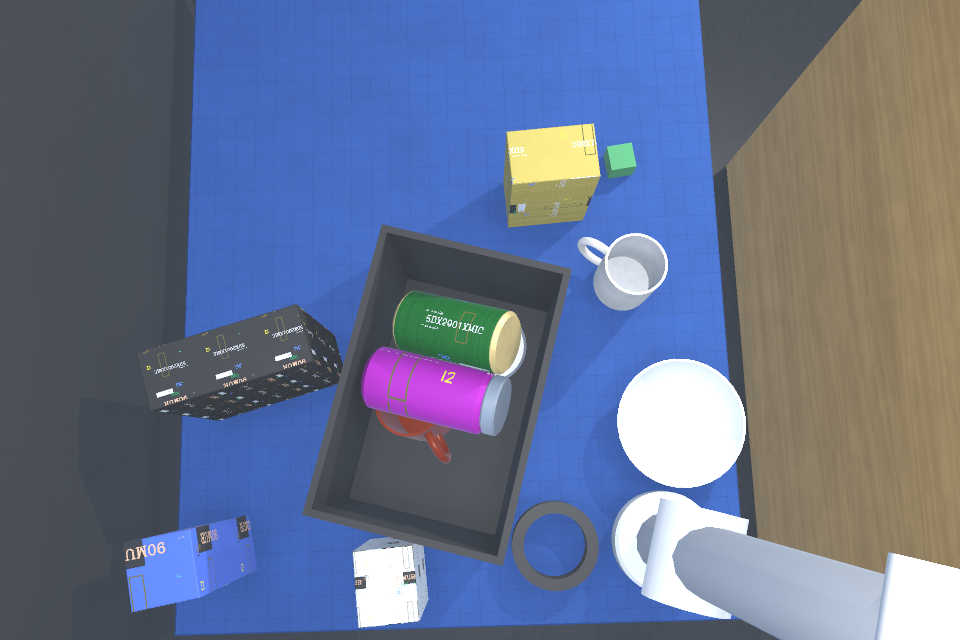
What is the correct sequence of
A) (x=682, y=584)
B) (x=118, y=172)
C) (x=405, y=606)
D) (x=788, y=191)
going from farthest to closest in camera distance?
(x=788, y=191) → (x=118, y=172) → (x=405, y=606) → (x=682, y=584)

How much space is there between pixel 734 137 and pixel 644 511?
1289mm

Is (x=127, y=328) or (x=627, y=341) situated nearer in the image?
(x=127, y=328)

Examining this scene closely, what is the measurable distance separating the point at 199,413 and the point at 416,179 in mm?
404

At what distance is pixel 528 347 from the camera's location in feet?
3.372

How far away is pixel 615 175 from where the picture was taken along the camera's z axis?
3.476 ft

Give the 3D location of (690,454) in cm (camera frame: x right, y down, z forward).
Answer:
(26.1, 16.7, 100.3)

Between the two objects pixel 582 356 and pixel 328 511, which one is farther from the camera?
pixel 582 356

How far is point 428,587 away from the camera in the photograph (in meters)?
0.983

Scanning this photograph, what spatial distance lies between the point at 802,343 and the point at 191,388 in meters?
1.149

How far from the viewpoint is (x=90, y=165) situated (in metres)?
0.873

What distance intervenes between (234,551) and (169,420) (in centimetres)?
24.0

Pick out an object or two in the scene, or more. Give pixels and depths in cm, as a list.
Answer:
- box [188,562]: 79.3 cm
- jar [436,391]: 81.9 cm

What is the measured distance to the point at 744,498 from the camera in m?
1.830

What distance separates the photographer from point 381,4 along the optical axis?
111.2cm

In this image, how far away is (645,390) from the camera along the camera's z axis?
1.008 meters

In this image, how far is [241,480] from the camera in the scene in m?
1.006

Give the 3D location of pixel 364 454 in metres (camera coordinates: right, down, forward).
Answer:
(-0.144, 0.167, 1.007)
